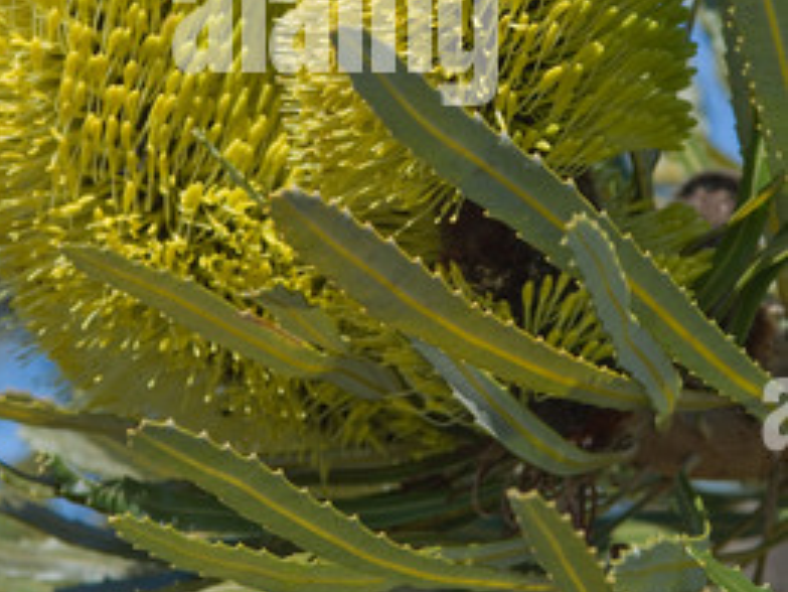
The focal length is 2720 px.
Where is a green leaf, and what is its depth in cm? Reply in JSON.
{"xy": [312, 514], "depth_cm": 45.7}
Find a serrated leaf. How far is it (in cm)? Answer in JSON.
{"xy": [550, 218], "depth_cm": 44.6}
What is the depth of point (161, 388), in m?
0.51
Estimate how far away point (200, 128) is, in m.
0.48
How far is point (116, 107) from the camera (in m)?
0.48
